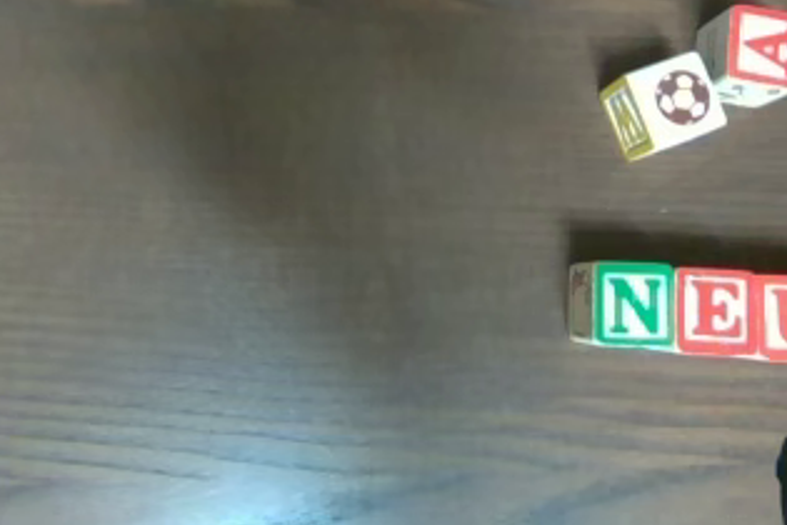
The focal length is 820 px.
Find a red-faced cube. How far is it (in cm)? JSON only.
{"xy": [755, 38], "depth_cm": 30.5}
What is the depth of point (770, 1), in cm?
34.1
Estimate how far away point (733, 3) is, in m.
0.340
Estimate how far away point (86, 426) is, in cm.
29.4
